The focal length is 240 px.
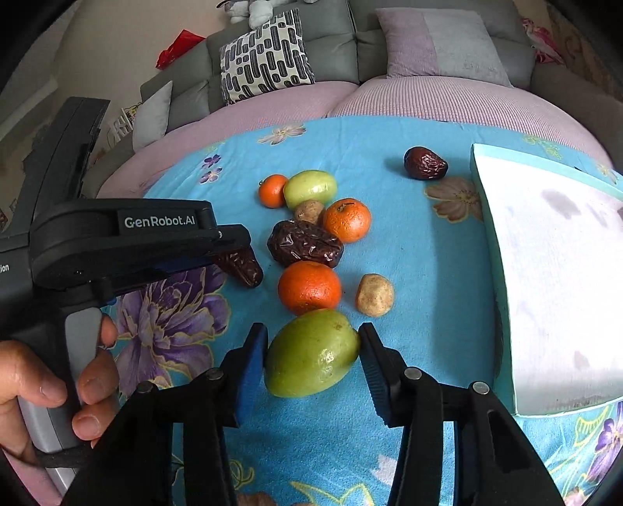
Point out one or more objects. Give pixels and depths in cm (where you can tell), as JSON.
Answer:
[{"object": "teal-rimmed white tray", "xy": [551, 272]}, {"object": "large green fruit", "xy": [312, 352], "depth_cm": 9.9}, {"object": "lone date", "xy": [425, 162], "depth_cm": 19.1}, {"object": "small tan fruit", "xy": [375, 295], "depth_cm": 13.0}]

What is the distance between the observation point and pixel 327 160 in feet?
0.880

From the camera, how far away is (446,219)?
6.64 inches

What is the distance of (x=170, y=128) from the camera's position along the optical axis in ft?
3.451

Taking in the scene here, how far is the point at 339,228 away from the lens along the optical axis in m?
0.169

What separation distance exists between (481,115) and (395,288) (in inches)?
16.40

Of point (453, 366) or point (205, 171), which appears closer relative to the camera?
point (453, 366)

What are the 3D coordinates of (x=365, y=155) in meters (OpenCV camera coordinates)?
(0.065, -0.132, 0.254)

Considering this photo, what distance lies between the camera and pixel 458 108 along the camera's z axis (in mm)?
307

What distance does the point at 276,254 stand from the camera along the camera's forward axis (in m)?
0.173

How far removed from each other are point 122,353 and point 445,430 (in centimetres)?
27.4

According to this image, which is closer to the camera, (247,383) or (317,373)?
(247,383)

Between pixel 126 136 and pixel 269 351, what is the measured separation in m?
1.935

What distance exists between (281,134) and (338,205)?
26.9 centimetres

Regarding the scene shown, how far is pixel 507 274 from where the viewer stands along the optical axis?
0.097 metres

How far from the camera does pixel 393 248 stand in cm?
16.6

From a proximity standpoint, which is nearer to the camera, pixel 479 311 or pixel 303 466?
pixel 303 466

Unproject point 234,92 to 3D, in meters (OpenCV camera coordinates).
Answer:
(-0.294, -0.680, 0.711)
